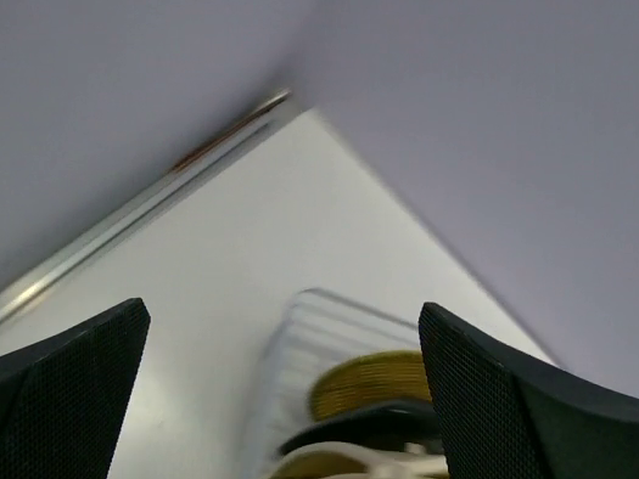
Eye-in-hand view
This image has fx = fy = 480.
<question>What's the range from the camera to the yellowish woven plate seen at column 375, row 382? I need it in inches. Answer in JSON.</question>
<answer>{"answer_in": 15.3}</answer>
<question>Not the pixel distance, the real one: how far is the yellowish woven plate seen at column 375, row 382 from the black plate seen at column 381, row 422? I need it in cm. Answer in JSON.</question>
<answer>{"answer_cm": 6.5}</answer>
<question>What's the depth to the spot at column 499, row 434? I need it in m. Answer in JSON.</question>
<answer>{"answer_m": 0.088}</answer>
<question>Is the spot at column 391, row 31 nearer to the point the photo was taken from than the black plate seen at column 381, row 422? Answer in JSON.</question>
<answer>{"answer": false}</answer>
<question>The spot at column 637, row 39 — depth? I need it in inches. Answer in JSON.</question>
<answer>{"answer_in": 15.5}</answer>
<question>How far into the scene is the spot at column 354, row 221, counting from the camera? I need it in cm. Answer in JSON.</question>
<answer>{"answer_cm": 59.7}</answer>
